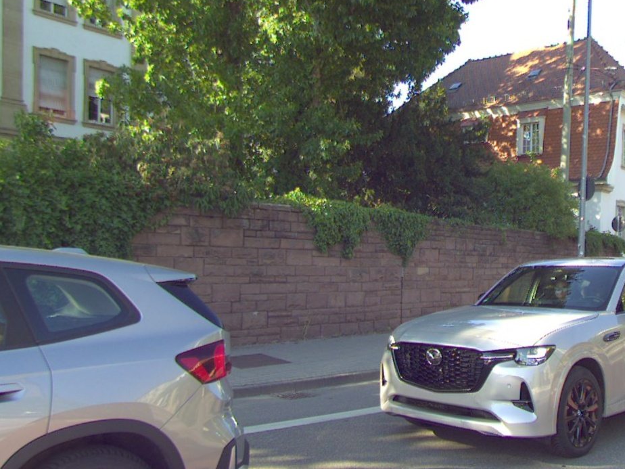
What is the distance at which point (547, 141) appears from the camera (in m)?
26.5

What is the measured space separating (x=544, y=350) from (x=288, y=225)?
7.54 m

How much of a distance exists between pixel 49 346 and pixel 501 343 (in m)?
3.37

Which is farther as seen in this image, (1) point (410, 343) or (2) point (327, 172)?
(2) point (327, 172)

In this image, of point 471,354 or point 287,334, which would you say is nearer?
point 471,354

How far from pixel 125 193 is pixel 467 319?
630 cm

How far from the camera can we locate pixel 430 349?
558 cm

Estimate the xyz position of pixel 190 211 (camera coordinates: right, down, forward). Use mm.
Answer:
(-1917, -343, 11112)

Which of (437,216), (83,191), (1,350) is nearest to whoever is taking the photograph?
(1,350)

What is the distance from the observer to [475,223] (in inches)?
648

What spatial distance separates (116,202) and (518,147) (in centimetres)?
2088

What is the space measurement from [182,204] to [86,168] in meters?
1.53

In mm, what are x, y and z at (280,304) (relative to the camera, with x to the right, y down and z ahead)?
(-554, 1220, 12138)

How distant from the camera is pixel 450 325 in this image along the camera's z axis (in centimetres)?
560

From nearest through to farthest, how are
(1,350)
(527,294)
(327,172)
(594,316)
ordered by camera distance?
(1,350)
(594,316)
(527,294)
(327,172)

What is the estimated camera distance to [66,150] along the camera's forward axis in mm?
10140

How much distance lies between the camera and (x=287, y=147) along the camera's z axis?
1582cm

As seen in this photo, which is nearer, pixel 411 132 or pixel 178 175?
pixel 178 175

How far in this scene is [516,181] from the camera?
19.7 meters

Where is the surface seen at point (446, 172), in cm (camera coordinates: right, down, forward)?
(360, -160, 1782)

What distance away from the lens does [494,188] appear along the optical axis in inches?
817

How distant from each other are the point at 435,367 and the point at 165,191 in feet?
20.9

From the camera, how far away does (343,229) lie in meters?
13.0
